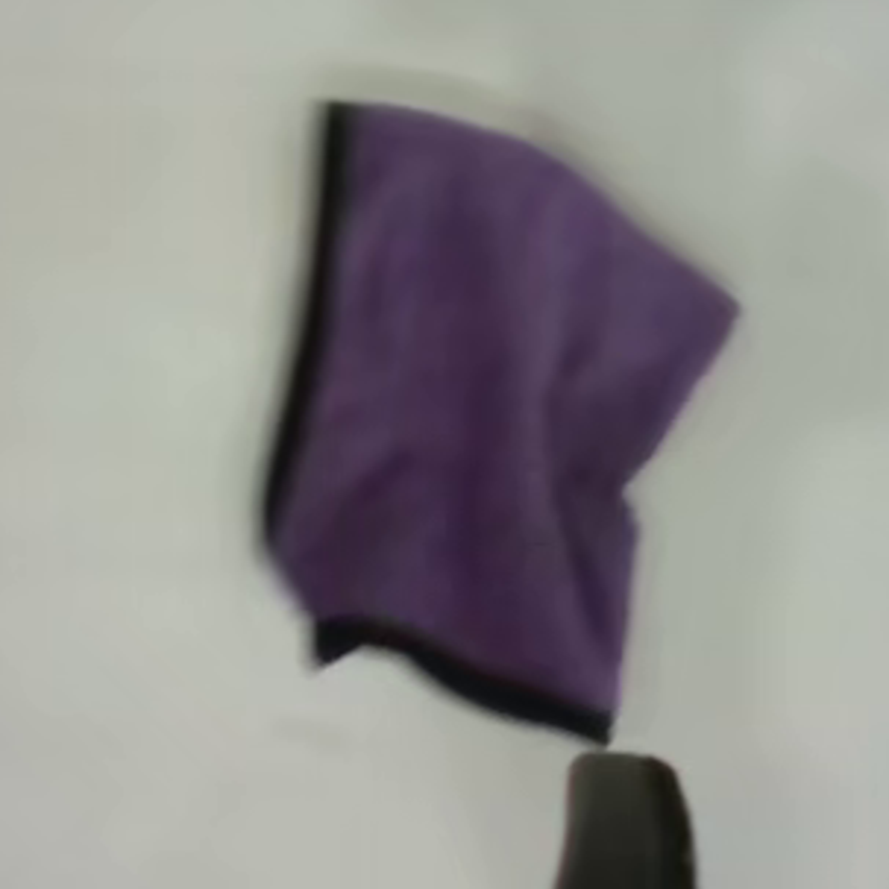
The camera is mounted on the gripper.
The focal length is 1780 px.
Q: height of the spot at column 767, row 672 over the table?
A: 0 millimeters.
